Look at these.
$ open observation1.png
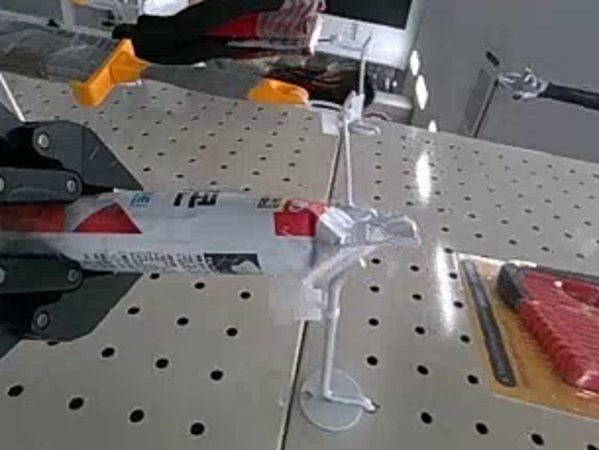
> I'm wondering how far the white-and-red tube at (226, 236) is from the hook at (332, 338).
9.1 cm
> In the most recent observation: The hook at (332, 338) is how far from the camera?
18.3 cm
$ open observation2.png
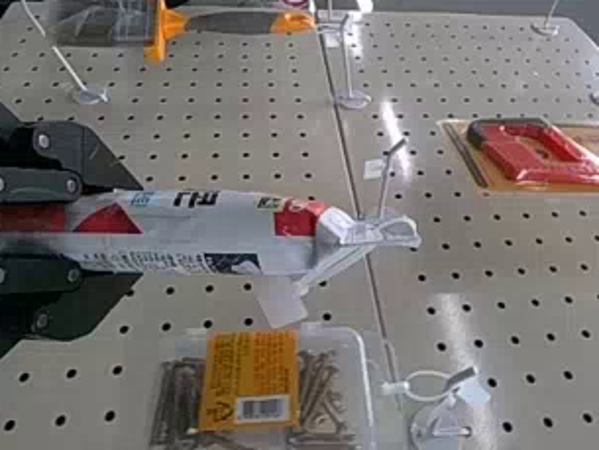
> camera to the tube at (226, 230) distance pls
11.0 cm
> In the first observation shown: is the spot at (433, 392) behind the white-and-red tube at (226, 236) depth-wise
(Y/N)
Y
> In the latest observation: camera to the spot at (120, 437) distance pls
26.3 cm
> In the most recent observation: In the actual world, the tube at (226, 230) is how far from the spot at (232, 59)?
46.0 cm
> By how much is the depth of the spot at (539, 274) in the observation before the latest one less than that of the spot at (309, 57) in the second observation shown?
31.4 cm
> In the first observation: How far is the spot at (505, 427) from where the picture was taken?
21.6 cm
